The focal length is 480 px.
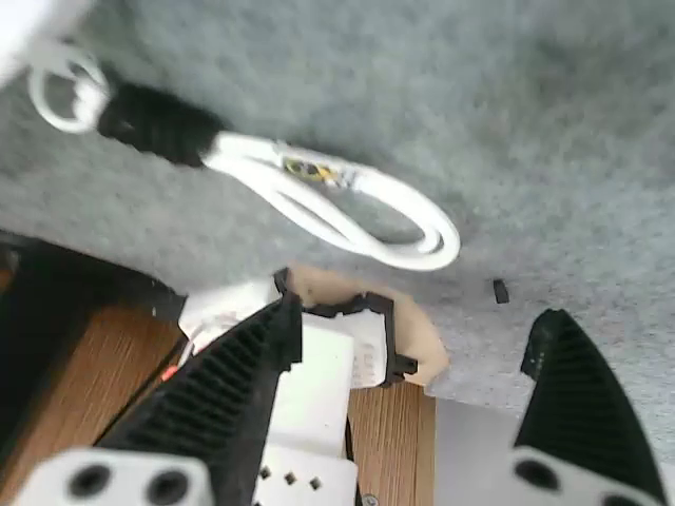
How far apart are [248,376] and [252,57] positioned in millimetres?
80

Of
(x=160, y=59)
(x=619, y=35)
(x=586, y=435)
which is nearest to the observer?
(x=586, y=435)

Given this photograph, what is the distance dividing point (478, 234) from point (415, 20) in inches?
3.47

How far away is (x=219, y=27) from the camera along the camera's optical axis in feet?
0.39

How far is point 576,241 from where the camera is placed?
166 mm

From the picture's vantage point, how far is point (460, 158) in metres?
0.14

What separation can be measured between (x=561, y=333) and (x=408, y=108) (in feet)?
0.23

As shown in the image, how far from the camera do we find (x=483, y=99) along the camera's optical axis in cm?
12.2

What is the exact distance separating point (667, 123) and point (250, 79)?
10.6cm

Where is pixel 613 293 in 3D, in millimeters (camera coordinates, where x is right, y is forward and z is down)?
(111, 188, 17)

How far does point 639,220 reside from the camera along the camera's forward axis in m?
0.15

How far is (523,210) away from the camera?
0.16m

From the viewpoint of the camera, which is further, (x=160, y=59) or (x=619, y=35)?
(x=160, y=59)

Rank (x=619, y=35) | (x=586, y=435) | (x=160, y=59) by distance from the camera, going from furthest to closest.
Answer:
(x=160, y=59) > (x=619, y=35) > (x=586, y=435)

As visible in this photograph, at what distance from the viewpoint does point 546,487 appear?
0.231ft

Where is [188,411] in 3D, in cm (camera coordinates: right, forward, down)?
(-2.7, 9.2, 3.1)

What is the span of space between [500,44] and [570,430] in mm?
82

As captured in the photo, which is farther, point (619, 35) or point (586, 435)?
point (619, 35)

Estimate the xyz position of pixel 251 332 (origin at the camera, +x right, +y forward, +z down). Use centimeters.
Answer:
(-2.0, 12.1, 2.1)

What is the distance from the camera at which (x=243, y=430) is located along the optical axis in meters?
0.09

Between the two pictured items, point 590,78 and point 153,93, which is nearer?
point 590,78

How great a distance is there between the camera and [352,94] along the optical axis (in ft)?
0.42
